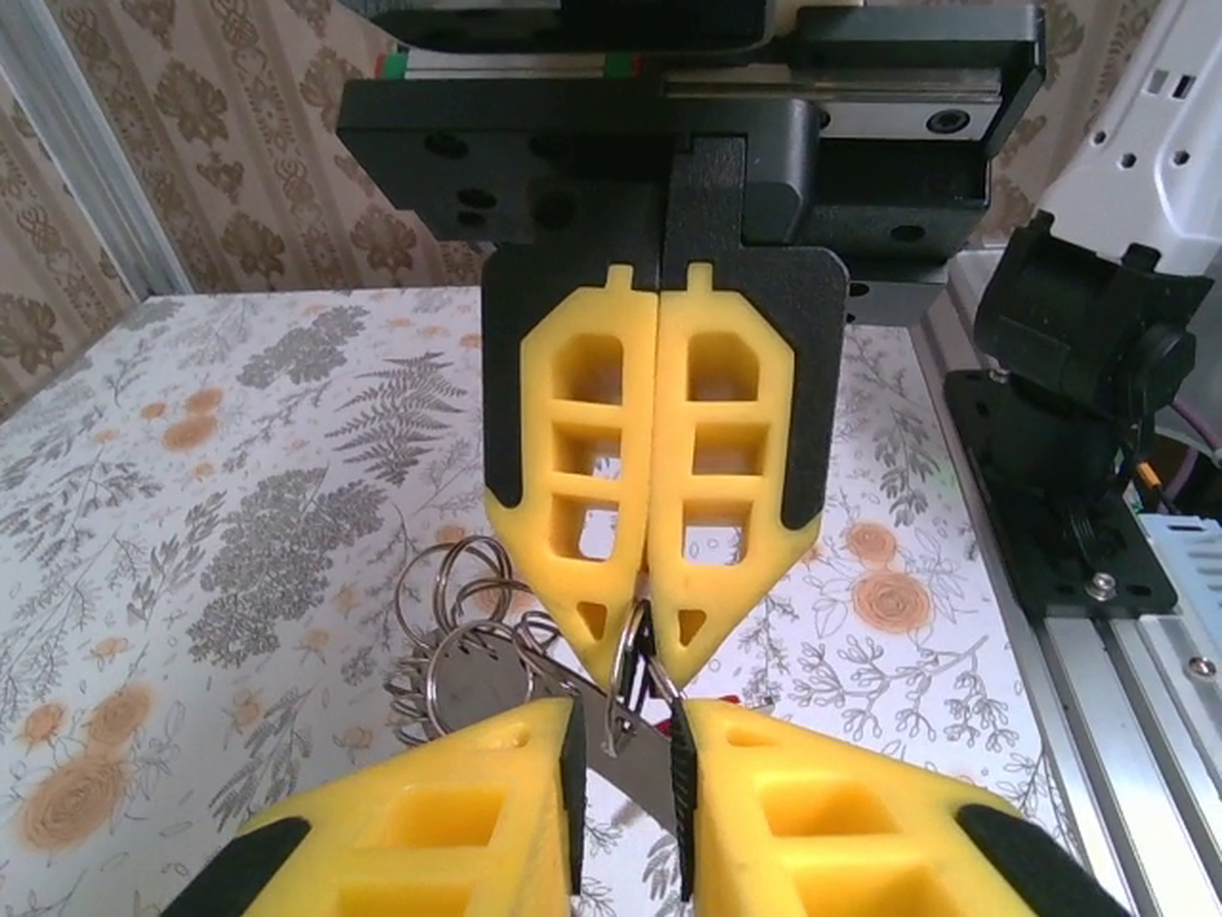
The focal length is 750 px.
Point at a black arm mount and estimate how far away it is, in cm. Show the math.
Location: (1089, 339)
Edges: (1046, 613), (1088, 250)
Size in pixels = √((1088 - 1046)² + (613 - 250)²) = 365 px
Physical size ≈ 17.1 cm
Depth = focal length × physical size / size in pixels = 750 × 17.1 / 365 = 35.1 cm
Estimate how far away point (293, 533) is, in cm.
45.8
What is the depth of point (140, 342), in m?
0.661
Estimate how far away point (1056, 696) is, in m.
0.336
